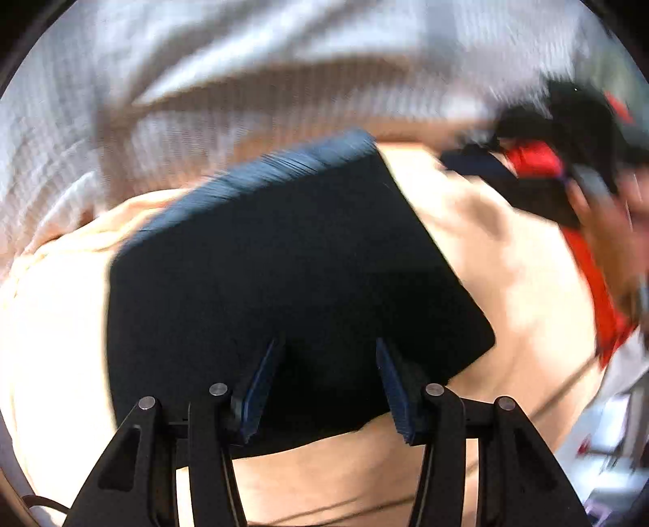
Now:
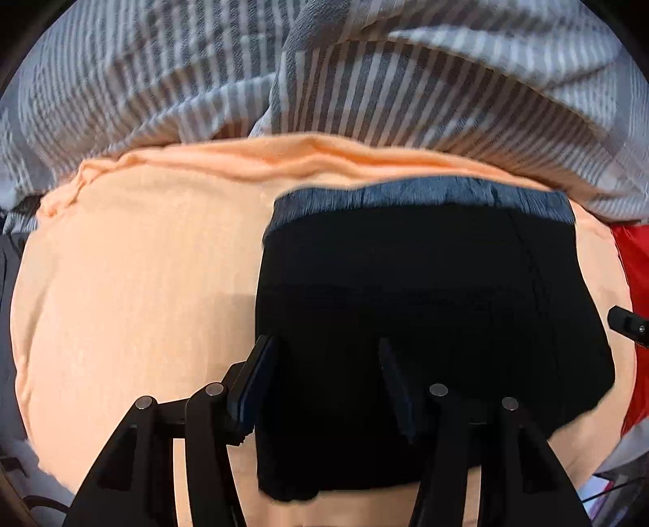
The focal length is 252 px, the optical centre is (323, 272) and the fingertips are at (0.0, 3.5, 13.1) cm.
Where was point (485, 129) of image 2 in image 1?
[265, 127]
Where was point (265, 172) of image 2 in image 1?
[113, 239]
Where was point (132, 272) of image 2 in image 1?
[46, 337]
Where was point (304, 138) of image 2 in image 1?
[128, 204]
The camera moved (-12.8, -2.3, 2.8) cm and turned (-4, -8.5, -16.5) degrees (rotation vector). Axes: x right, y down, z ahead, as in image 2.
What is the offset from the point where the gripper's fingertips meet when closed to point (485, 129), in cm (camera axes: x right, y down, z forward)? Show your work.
Same point in image 1: (265, 127)
Lens distortion: too large to triangulate
Depth ≈ 16.8 cm
Right of the camera ≈ 14.9 cm
Down from the camera ≈ -13.1 cm
From the fingertips = (right, down, depth) - fingertips = (14.9, -13.1, 16.8) - (0.0, 3.5, 13.1) = (14.9, -16.6, 3.7) cm
Is that point where the fingertips would close? no
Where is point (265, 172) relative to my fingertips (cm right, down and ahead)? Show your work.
Same point in image 1: (113, 239)
Lens distortion: too large to triangulate
Depth ≈ 20.4 cm
Right of the camera ≈ -5.1 cm
Down from the camera ≈ -8.7 cm
From the fingertips = (right, down, depth) - fingertips = (-5.1, -8.7, 20.4) - (0.0, 3.5, 13.1) = (-5.1, -12.2, 7.3) cm
Is that point where the fingertips would close? no
